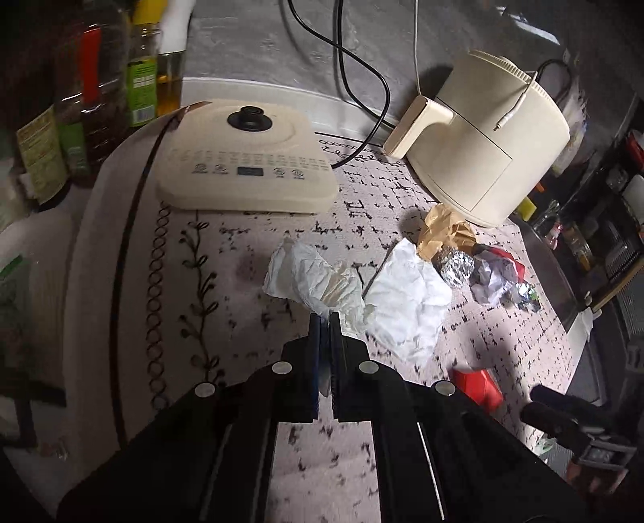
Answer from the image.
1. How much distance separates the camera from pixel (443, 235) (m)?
around 0.24 m
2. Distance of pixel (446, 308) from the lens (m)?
around 0.22 m
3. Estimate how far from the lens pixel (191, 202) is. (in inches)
around 7 in
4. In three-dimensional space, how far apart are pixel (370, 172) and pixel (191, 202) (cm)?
around 25 cm
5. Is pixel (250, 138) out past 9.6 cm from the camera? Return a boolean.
true
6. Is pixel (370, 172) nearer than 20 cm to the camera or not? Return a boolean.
false
